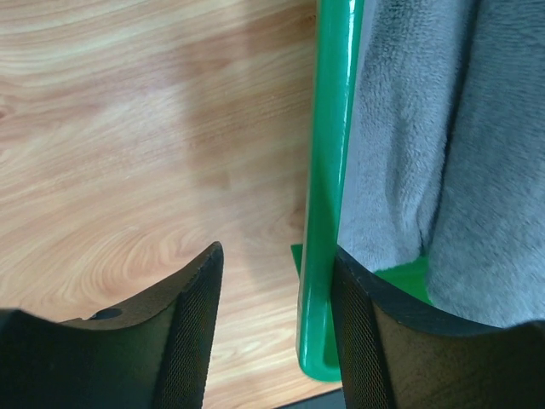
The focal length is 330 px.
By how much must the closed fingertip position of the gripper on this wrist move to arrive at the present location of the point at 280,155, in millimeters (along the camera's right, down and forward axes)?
(2, -46, 19)

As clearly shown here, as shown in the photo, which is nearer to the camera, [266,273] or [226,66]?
[226,66]

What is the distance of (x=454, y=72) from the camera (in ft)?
0.474

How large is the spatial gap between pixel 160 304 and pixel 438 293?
0.138 m

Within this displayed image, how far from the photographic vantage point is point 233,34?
140mm

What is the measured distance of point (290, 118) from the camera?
160 millimetres

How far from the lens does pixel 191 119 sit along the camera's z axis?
0.154 m

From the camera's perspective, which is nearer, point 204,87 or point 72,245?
point 204,87

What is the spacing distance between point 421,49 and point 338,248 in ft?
0.303

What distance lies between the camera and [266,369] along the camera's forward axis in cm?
24.8

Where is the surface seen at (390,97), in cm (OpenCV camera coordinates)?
(5.2, -5.0, 15.2)

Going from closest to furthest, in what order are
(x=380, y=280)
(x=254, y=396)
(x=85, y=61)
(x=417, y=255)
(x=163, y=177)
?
(x=380, y=280) → (x=85, y=61) → (x=163, y=177) → (x=417, y=255) → (x=254, y=396)

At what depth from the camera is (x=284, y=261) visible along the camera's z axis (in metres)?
0.201

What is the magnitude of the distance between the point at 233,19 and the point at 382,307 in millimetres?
125

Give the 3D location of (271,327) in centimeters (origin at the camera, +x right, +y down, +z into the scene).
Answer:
(-0.5, 8.3, 22.7)

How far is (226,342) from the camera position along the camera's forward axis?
22.8 centimetres

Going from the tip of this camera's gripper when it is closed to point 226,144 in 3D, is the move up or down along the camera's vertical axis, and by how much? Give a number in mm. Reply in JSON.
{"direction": "up", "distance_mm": 51}

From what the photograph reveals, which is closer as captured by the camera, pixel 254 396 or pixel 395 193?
pixel 395 193

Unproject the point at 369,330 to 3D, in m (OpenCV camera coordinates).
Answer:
(0.023, 0.031, 0.083)

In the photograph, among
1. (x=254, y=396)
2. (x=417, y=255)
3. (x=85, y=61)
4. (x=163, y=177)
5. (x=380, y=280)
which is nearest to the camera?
(x=380, y=280)

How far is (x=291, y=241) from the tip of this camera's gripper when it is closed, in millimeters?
47

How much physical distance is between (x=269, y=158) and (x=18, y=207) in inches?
4.99

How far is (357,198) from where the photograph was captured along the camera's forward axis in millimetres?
177

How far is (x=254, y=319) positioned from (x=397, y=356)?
0.168 meters

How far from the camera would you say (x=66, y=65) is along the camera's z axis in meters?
0.137

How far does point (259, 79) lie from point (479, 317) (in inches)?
5.68

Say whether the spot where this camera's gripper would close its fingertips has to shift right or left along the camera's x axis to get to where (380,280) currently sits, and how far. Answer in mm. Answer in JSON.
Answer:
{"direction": "right", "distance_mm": 33}
